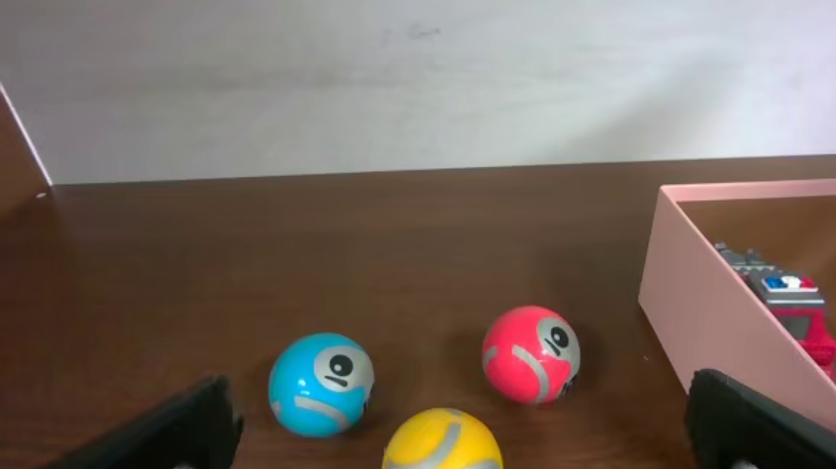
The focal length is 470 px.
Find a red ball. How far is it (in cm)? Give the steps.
Position in the image: (531, 352)
Edges: (483, 355), (579, 355)
Size in the image = 579 - 483 = 96 px
Real size ≈ 5.6 cm
Depth = focal length * real size / size in the image = 470 * 5.6 / 96 = 27.4 cm
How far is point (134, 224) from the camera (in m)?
0.527
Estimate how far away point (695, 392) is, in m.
0.093
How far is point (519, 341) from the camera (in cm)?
27.1
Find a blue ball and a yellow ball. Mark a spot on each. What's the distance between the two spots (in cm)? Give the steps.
Blue ball: pixel (322, 382), depth ≈ 25.0 cm
Yellow ball: pixel (441, 453), depth ≈ 20.9 cm
Offset in the image plane ≈ 6.8 cm
Depth offset = 25.0 - 20.9 = 4.1 cm
Total distance = sqrt(offset in the image plane^2 + depth offset^2) = sqrt(6.8^2 + 4.1^2) = 7.9 cm
